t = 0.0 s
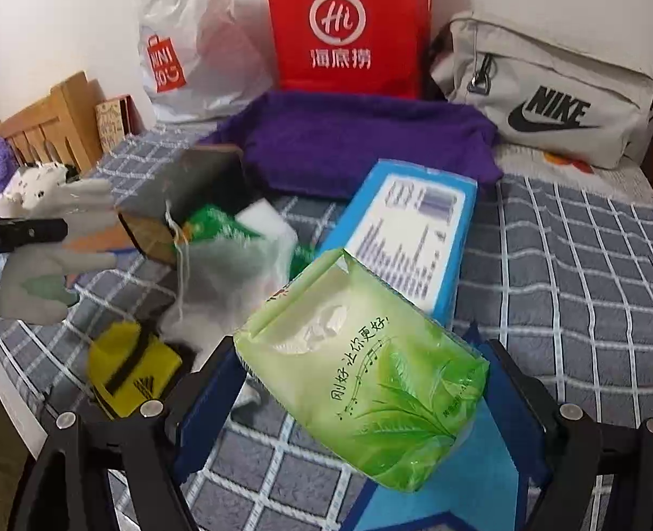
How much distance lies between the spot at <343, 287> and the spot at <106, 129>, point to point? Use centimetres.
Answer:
104.5
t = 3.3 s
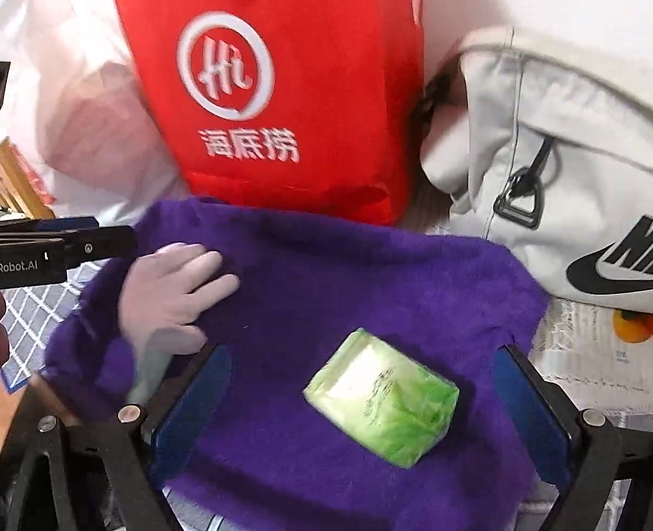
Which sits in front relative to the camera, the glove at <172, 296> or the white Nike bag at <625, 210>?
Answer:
white Nike bag
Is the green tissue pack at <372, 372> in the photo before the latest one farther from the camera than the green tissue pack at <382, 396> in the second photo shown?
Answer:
no
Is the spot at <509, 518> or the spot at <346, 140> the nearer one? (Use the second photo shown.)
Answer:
spot at <509, 518>
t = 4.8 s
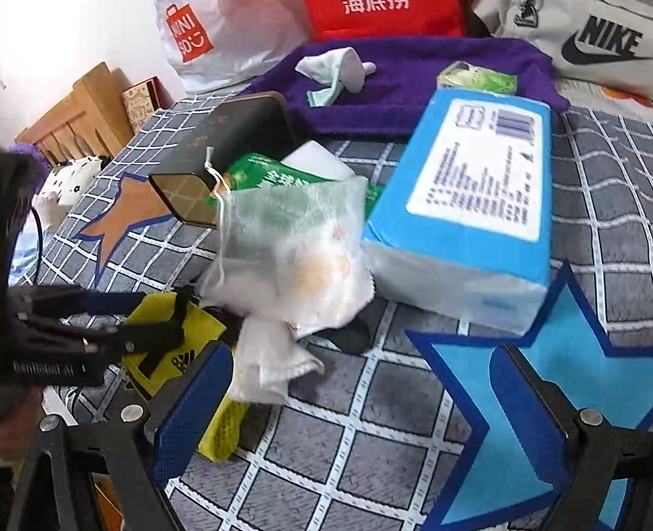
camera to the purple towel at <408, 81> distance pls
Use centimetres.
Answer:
34.1
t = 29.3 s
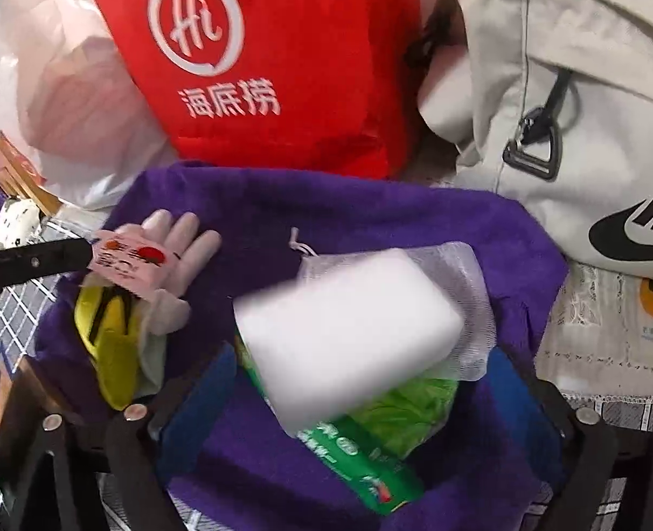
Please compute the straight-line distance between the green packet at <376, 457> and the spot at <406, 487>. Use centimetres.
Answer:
2.1
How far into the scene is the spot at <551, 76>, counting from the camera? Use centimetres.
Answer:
11.9
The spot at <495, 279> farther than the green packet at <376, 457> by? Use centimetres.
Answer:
2.6
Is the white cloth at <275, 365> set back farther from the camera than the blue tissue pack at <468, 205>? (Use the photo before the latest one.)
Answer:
yes
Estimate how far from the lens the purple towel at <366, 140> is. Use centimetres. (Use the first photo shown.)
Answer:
40.8
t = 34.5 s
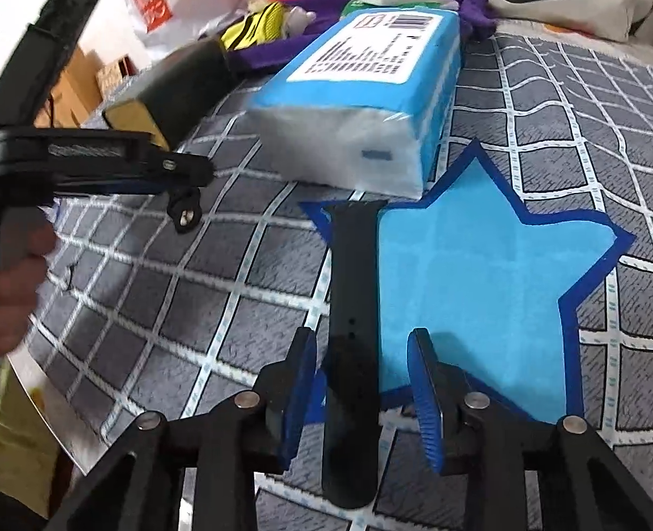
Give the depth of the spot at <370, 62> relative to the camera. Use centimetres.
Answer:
14.5
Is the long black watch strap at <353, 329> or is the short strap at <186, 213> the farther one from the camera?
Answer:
short strap
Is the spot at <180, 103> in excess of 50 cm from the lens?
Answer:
no
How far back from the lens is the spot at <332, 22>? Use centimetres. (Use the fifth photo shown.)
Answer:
35.9
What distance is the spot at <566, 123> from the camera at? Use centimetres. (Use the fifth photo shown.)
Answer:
15.1
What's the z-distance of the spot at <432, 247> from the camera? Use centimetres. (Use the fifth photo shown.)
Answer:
14.3
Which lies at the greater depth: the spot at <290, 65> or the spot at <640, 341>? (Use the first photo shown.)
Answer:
spot at <290, 65>
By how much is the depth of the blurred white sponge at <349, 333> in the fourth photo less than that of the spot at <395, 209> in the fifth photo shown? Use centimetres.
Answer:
3.8
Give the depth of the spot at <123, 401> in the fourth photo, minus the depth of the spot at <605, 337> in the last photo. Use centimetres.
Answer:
7.1
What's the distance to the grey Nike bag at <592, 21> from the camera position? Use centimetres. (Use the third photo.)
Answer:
21.5
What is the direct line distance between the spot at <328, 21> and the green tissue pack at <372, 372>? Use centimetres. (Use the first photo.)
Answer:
47.6
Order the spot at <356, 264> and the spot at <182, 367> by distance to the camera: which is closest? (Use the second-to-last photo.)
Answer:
spot at <356, 264>
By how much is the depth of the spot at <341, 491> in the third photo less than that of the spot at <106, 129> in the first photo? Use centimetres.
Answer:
64.8
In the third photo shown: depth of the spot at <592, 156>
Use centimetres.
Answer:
20.2
